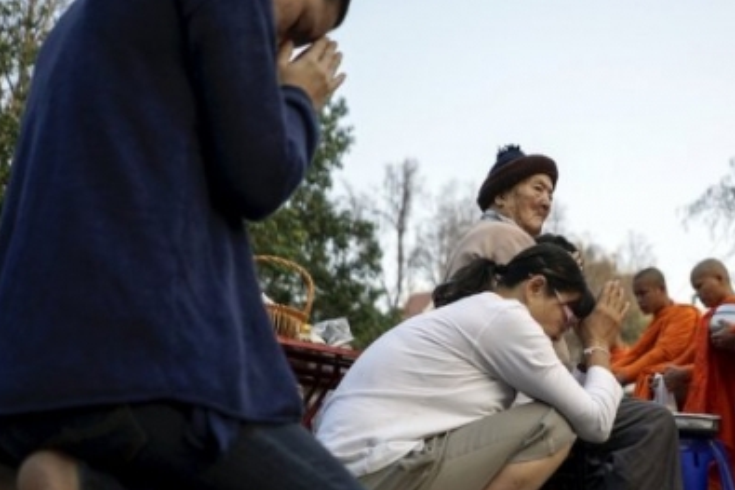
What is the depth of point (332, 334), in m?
6.441
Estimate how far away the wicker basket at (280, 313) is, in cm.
555.9
